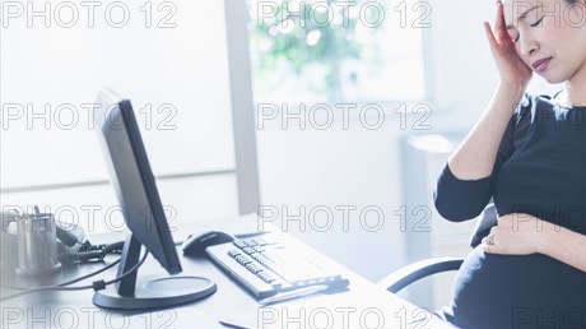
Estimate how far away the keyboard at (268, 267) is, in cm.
180.2
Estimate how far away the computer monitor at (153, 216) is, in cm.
158.9
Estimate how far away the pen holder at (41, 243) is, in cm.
188.5
